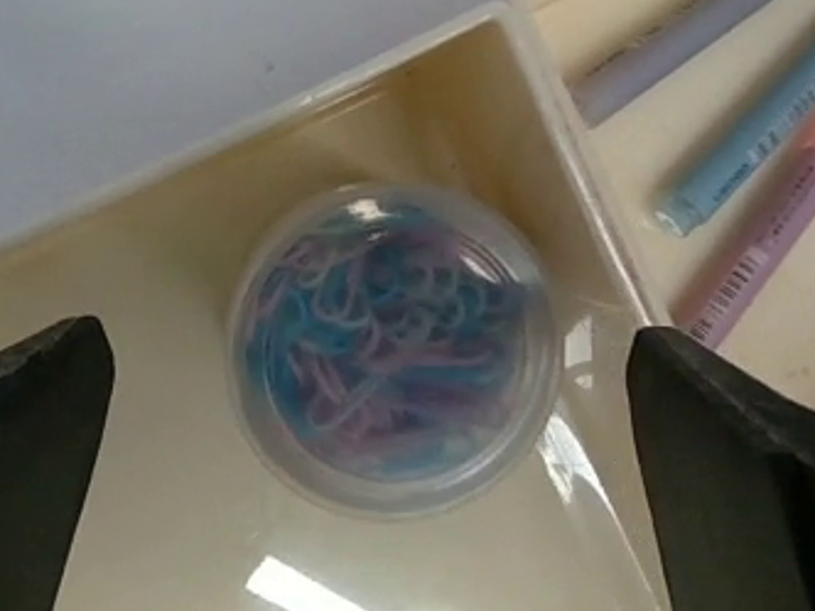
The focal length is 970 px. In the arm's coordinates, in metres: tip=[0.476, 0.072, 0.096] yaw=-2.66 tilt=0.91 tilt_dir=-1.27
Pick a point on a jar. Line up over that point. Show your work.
Jar: pixel (396, 347)
Where the gripper would land: (346, 335)
Gap right in the image ≈ 0.009 m
Gap up in the image ≈ -0.002 m
Image right, in the arm's axes = (cos(yaw), sin(yaw)) = (cos(-2.66), sin(-2.66)) = (-0.886, -0.463)
Image up, in the arm's axes = (-sin(yaw), cos(yaw)) = (0.463, -0.886)
Move = gap right × image right + gap up × image up = 0.009 × (-0.886, -0.463) + (-0.002) × (0.463, -0.886) = (-0.009, -0.002) m
Goal = tip + move = (0.476, 0.072) + (-0.009, -0.002) = (0.467, 0.070) m
Distance to move = √((-0.009)² + (-0.002)²) = 0.009 m
Lined up before moving (within 0.02 m)? 0.009 < 0.02, so yes
